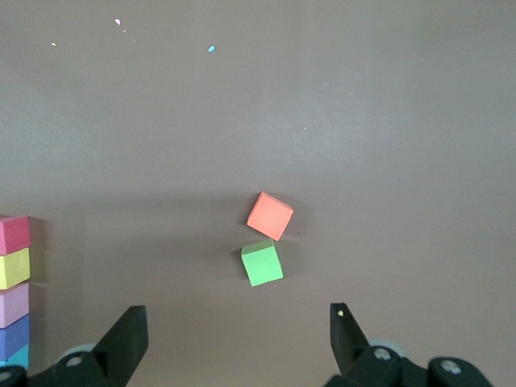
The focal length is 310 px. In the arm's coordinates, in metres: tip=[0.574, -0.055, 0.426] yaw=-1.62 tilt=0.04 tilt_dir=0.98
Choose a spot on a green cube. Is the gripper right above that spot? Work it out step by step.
Green cube: at (260, 258)
Going straight down, the gripper lands at: (259, 209)
Error right in the image ≈ 0.001 m
Error up in the image ≈ -0.086 m
Image right, in the arm's axes = (cos(yaw), sin(yaw)) = (cos(-1.62), sin(-1.62)) = (-0.049, -0.999)
Image up, in the arm's axes = (-sin(yaw), cos(yaw)) = (0.999, -0.049)
Move = error right × image right + error up × image up = 0.001 × (-0.049, -0.999) + (-0.086) × (0.999, -0.049) = (-0.086, 0.003) m
Target = tip + move = (0.574, -0.055) + (-0.086, 0.003) = (0.488, -0.052) m
Length of the move = √((-0.086)² + 0.003²) = 0.086 m
Lined up (within 0.02 m)? 0.086 ≥ 0.02, so no
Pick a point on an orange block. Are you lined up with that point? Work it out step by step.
Orange block: at (269, 218)
Going straight down, the gripper lands at: (259, 209)
Error right in the image ≈ 0.017 m
Error up in the image ≈ -0.015 m
Image right, in the arm's axes = (cos(yaw), sin(yaw)) = (cos(-1.62), sin(-1.62)) = (-0.049, -0.999)
Image up, in the arm's axes = (-sin(yaw), cos(yaw)) = (0.999, -0.049)
Move = error right × image right + error up × image up = 0.017 × (-0.049, -0.999) + (-0.015) × (0.999, -0.049) = (-0.016, -0.016) m
Target = tip + move = (0.574, -0.055) + (-0.016, -0.016) = (0.558, -0.071) m
Length of the move = √((-0.016)² + (-0.016)²) = 0.023 m
Lined up (within 0.02 m)? 0.023 ≥ 0.02, so no
